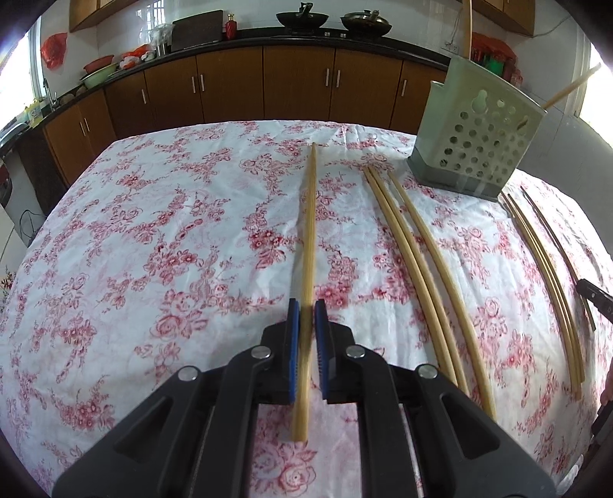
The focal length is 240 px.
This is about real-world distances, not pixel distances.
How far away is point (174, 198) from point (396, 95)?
137.5 cm

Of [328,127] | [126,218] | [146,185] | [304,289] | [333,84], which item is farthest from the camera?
[333,84]

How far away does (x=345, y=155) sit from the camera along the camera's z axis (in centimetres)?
24.4

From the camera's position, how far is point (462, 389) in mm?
97

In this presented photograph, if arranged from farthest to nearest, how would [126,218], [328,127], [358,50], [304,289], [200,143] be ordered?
1. [358,50]
2. [328,127]
3. [200,143]
4. [126,218]
5. [304,289]

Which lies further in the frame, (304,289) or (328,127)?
(328,127)

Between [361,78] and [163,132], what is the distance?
3.828 feet

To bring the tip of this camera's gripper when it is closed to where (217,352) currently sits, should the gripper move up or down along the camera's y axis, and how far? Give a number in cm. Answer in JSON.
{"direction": "down", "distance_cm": 2.0}

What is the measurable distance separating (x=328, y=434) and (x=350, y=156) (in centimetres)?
25.0

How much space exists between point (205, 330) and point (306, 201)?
12.4 cm

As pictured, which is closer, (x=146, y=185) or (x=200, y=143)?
(x=146, y=185)

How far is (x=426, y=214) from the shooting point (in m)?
0.191

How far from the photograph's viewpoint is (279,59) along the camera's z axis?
0.931 meters

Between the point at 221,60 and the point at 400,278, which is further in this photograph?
the point at 221,60

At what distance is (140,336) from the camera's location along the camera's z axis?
11.0 centimetres

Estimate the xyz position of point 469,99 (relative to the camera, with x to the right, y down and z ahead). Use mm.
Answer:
(144, -132, 136)

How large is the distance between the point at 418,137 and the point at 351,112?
3.879 ft

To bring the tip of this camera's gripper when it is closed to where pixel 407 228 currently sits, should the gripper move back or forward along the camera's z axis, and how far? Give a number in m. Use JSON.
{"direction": "forward", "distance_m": 0.039}

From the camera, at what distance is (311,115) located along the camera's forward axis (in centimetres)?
120.5

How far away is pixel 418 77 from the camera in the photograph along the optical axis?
95.2 centimetres

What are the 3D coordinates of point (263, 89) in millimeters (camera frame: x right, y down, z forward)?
(-229, -887, 1071)

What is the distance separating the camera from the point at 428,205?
0.199 m

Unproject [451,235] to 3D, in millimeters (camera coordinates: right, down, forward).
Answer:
(127, -13, 177)

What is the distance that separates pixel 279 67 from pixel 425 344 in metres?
1.348

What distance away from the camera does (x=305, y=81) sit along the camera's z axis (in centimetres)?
104.1

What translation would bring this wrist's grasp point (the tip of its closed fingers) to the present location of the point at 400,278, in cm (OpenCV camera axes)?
(6.4, -1.6, 1.7)

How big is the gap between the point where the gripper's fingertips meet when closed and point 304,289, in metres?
0.013
